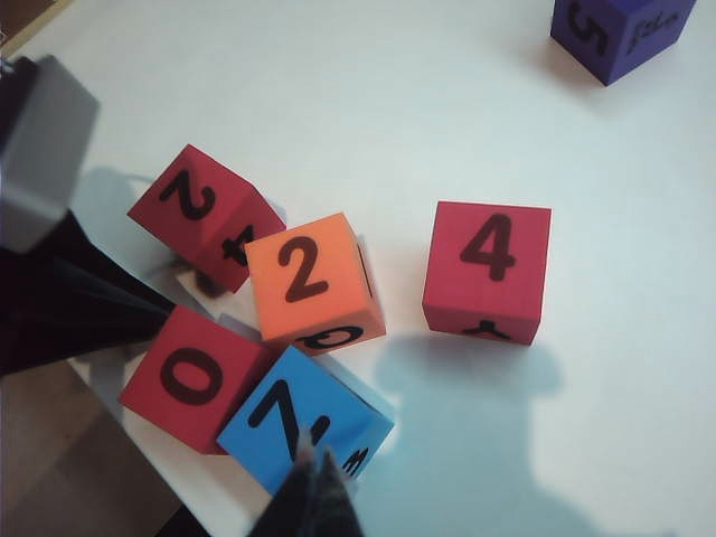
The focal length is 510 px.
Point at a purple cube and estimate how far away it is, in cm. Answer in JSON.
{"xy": [612, 36], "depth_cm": 26.4}
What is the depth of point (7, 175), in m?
0.143
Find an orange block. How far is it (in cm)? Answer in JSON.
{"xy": [314, 293], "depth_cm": 23.1}
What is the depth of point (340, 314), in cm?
22.5
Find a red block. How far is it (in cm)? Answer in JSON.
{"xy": [199, 369], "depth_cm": 23.1}
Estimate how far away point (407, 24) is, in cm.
33.9
